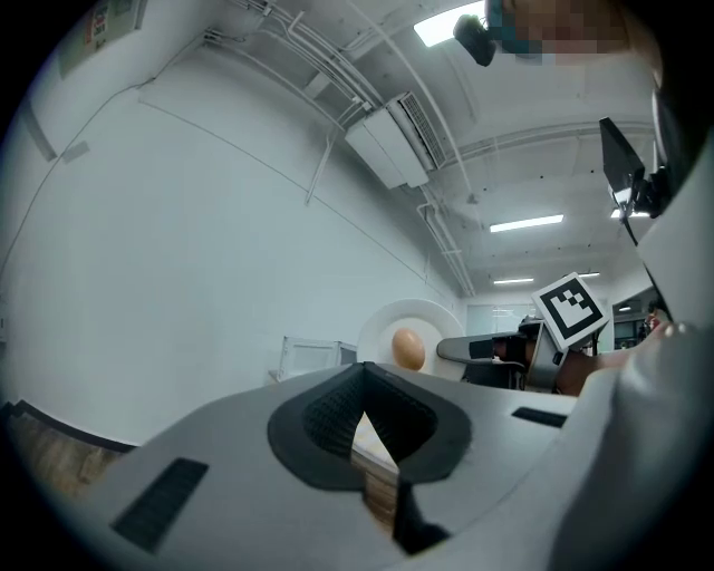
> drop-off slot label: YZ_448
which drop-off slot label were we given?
YZ_448
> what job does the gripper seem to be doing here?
Handling an egg with a plate
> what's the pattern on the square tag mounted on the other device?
It's a black-and-white blocky fiducial marker with a white border.
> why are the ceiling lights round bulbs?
They aren't round bulbs, they're long rectangular light panels.
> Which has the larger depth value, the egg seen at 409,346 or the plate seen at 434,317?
The plate
